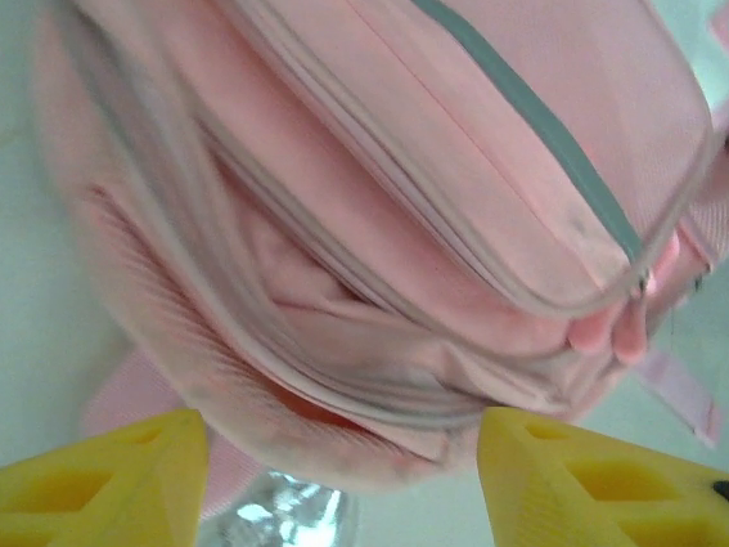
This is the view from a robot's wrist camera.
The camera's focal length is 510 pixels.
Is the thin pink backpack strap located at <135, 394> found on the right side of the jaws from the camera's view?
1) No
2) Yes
1
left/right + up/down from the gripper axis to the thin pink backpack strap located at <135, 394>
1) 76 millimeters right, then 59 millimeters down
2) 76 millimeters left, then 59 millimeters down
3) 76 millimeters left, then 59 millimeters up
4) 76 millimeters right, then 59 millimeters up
2
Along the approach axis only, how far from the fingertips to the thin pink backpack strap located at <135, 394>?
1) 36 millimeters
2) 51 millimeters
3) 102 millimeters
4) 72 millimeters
4
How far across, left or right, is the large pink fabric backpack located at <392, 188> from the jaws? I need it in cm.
1.6 centimeters right
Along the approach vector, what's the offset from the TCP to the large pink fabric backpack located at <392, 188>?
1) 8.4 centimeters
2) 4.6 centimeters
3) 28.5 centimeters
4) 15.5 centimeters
1
